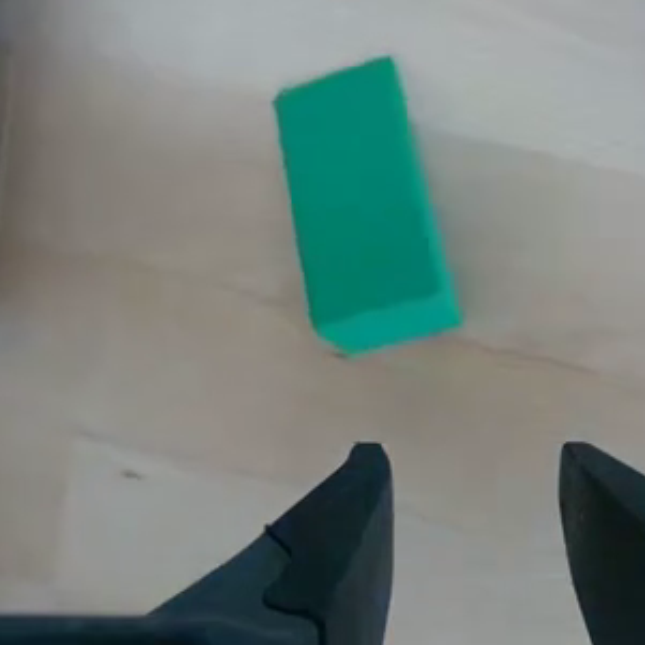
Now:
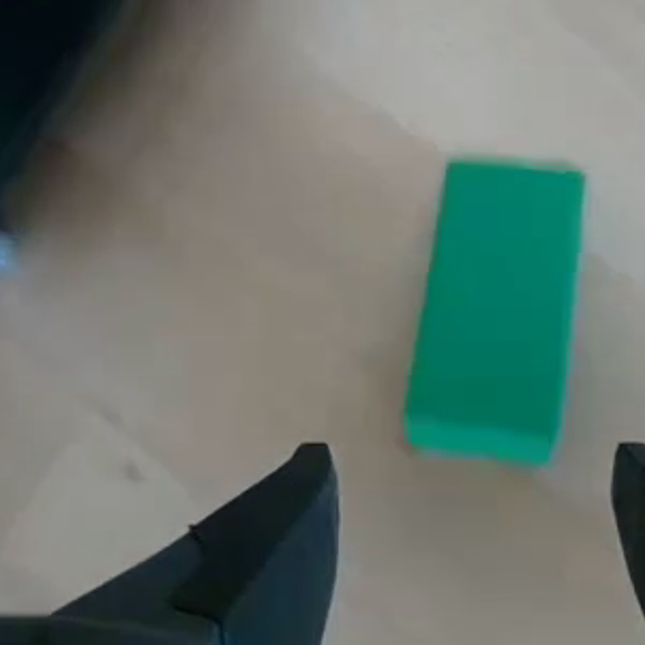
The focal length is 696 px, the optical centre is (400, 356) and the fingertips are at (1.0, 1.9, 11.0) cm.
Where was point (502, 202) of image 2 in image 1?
[324, 111]
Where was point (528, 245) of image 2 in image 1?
[357, 138]
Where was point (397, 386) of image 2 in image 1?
[299, 305]
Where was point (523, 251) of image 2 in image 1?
[355, 145]
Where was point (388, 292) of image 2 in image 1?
[267, 231]
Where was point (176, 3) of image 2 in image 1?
out of view
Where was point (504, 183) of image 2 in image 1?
[325, 93]
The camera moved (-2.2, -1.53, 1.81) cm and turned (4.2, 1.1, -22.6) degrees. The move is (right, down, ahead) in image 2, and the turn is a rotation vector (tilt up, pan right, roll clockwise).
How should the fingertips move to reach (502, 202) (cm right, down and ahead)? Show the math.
Same point in image 1: (324, 111)
Lens distortion: small
Corrected for the turn = (324, 111) rotated by (-4.2, -1.1, 22.6) degrees = (401, 153)
Shift in x = 401 − 502 = -101 px
Pixels from centre = 401 − 400 = 1 px
Depth = (focal length × move right − pixels from centre × move ahead) / shift = (696 × (-2.2) − 1 × 1.81) / (-101) = (-1531.2 − 1.81) / (-101) = -1533.01 / (-101) = 15.2 cm
Right of the camera = (x − centre x) × depth / focal length = (502 − 400) × 15.2 / 696 = 2.2 cm
Down from the camera = (y − centre y) × depth / focal length = (202 − 356) × 15.2 / 696 = -3.4 cm
Offset = (right, down, depth) − fingertips = (2.2, -3.4, 15.2) − (1.0, 1.9, 11.0) = (1.2, -5.3, 4.2) cm
Between the fingers? no
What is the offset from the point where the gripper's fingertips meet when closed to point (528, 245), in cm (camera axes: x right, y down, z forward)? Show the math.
Same point in image 1: (357, 138)
Lens distortion: small
Corrected for the turn = (357, 138) rotated by (-4.2, -1.1, 22.6) degrees = (421, 189)
Shift in x = 421 − 528 = -107 px
Pixels from centre = 421 − 400 = 21 px
Depth = (focal length × move right − pixels from centre × move ahead) / shift = (696 × (-2.2) − 21 × 1.81) / (-107) = (-1531.2 − 38.01) / (-107) = -1569.21 / (-107) = 14.7 cm
Right of the camera = (x − centre x) × depth / focal length = (528 − 400) × 14.7 / 696 = 2.7 cm
Down from the camera = (y − centre y) × depth / focal length = (245 − 356) × 14.7 / 696 = -2.3 cm
Offset = (right, down, depth) − fingertips = (2.7, -2.3, 14.7) − (1.0, 1.9, 11.0) = (1.7, -4.2, 3.7) cm
Between the fingers? no
